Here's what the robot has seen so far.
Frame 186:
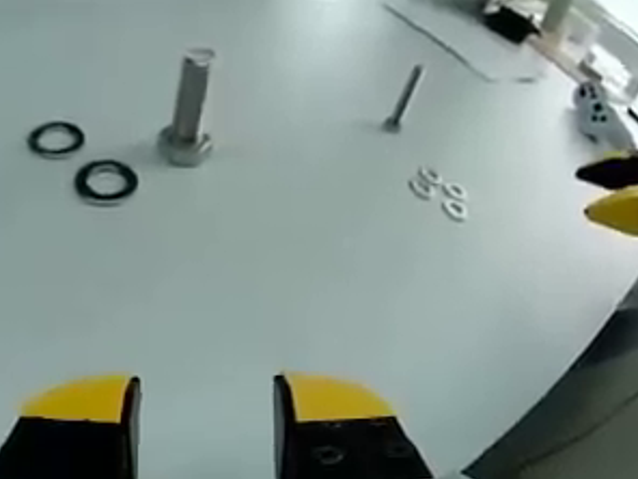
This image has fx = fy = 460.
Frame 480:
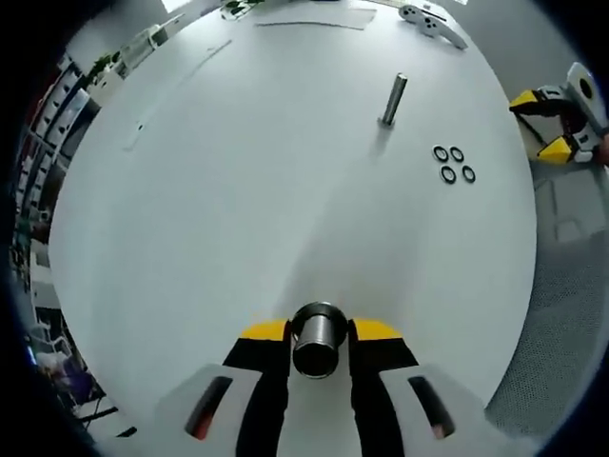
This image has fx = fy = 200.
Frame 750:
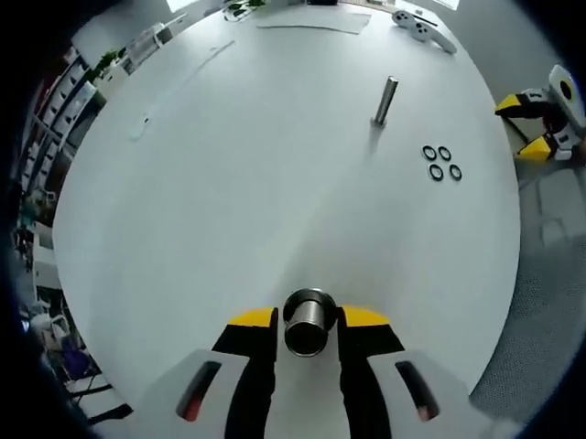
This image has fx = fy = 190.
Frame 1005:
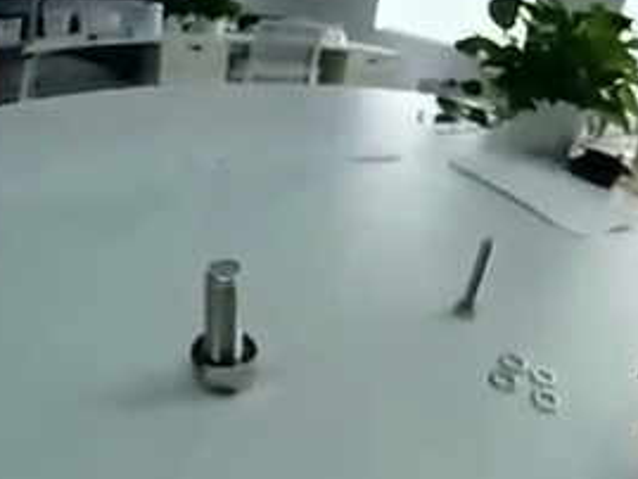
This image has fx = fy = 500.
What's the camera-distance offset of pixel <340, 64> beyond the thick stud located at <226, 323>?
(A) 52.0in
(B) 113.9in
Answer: (B) 113.9in
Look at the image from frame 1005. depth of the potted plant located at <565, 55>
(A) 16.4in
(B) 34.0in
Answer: (B) 34.0in
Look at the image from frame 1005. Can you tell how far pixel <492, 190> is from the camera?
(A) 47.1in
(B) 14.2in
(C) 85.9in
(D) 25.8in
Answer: (D) 25.8in
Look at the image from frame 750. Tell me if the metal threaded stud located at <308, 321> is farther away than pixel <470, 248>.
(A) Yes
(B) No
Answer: (B) No
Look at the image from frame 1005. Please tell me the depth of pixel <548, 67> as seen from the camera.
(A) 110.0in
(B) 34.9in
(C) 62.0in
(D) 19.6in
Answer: (B) 34.9in
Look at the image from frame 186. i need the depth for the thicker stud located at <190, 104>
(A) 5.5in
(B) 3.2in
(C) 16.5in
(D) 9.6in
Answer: (D) 9.6in
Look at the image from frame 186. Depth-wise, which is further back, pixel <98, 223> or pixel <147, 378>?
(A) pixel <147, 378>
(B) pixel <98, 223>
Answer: (B) pixel <98, 223>
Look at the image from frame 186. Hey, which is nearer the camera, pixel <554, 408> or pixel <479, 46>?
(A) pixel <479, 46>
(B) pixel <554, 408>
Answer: (B) pixel <554, 408>
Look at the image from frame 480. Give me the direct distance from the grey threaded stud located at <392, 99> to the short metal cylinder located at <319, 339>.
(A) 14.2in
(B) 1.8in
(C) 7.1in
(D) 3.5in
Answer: (C) 7.1in
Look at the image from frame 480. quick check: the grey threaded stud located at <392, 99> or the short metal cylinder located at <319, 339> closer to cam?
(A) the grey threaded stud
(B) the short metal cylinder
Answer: (B) the short metal cylinder
